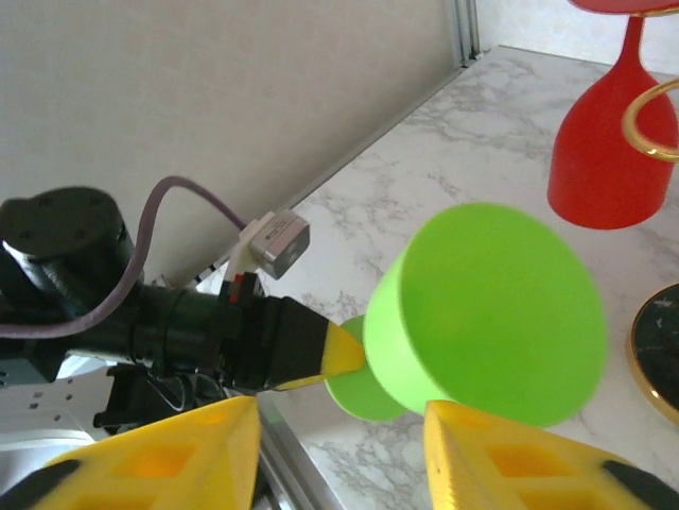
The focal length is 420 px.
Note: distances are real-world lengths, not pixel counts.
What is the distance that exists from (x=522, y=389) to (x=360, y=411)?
5.93 inches

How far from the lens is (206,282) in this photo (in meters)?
0.653

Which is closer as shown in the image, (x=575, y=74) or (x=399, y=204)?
(x=399, y=204)

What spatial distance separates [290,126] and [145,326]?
513 mm

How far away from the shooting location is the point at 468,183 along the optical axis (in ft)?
1.948

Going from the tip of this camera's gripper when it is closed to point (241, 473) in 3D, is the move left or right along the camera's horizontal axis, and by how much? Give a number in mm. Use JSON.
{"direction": "left", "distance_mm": 20}

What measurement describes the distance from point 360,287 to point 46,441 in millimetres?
362

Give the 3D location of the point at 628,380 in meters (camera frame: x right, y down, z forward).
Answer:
(0.263, 0.111, 0.376)

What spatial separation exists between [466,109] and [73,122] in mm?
579

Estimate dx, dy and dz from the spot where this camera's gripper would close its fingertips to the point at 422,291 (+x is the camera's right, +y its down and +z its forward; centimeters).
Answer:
(3.1, -2.3, 6.6)

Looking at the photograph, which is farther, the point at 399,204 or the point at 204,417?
the point at 399,204

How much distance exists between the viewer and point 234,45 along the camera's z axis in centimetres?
58.5

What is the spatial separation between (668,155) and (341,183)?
0.557 m

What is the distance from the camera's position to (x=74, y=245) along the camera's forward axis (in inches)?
8.37

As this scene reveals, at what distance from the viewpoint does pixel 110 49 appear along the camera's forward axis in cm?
50.0

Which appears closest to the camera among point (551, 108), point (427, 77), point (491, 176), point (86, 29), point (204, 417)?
point (204, 417)

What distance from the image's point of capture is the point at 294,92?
679mm

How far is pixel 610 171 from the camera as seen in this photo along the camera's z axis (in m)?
0.285

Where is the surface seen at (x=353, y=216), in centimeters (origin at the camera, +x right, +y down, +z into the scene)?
(2.2, -6.4, 63.3)

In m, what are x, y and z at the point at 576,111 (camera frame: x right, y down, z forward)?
(0.169, -0.105, 0.294)

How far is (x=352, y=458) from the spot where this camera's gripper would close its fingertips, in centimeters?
36.3

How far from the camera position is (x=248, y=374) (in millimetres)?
264

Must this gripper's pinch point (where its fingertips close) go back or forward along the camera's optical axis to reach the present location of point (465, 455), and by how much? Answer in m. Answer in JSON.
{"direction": "back", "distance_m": 0.026}

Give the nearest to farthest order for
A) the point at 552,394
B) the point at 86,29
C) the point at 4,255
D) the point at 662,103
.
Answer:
the point at 552,394 → the point at 4,255 → the point at 662,103 → the point at 86,29

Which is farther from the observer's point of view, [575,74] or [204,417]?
[575,74]

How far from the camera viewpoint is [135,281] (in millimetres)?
239

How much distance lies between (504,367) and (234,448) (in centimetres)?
11.2
